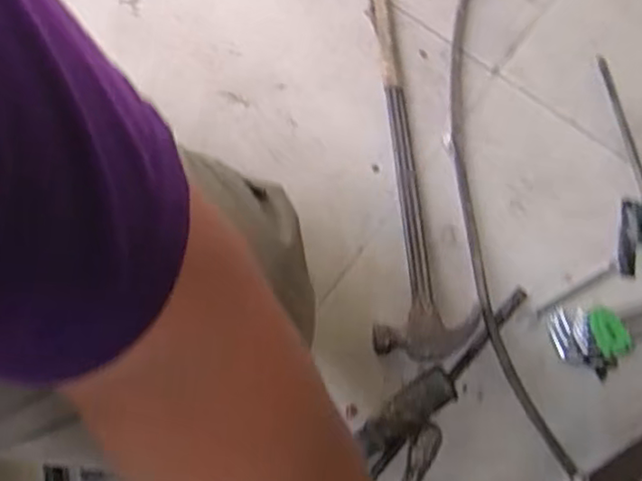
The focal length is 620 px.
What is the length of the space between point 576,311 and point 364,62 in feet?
1.209

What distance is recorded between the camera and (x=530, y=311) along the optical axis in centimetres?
69.4

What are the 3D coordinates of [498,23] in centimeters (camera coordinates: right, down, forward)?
(21.4, -26.2, 76.2)

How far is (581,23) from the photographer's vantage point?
0.760 metres

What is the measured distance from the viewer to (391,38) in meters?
0.736

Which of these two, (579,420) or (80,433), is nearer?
(80,433)

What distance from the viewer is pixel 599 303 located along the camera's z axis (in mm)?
697

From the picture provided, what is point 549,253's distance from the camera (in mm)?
719

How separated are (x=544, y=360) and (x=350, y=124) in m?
0.340

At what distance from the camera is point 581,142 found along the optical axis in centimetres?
73.6

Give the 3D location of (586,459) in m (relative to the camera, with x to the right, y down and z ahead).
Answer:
(0.272, 0.225, 0.658)

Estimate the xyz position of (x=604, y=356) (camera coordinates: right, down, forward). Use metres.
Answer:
(0.299, 0.122, 0.679)

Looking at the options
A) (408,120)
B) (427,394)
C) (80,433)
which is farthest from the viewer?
(408,120)

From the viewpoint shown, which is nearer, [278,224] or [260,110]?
[278,224]

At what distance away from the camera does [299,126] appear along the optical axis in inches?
29.25

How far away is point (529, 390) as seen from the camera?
0.675 meters

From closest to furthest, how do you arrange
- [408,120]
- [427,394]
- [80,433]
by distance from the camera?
[80,433] → [427,394] → [408,120]

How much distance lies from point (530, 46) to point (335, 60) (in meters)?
0.234

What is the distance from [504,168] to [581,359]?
0.228 meters

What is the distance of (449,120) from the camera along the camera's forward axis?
0.736m

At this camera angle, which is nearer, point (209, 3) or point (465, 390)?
point (465, 390)

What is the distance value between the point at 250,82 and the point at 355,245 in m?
0.236

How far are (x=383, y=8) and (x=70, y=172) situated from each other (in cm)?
65.0
